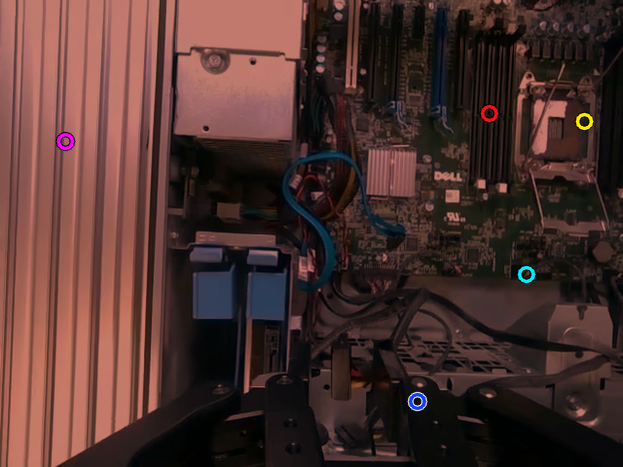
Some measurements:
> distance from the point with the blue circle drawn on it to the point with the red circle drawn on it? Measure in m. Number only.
0.328
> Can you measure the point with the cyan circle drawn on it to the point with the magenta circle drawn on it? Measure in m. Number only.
0.445
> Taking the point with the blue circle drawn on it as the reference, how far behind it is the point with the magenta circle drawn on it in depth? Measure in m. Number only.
0.256
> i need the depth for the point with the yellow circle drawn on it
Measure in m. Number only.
0.360
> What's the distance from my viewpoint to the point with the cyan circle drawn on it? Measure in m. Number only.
0.354
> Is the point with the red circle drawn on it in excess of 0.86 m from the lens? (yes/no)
No
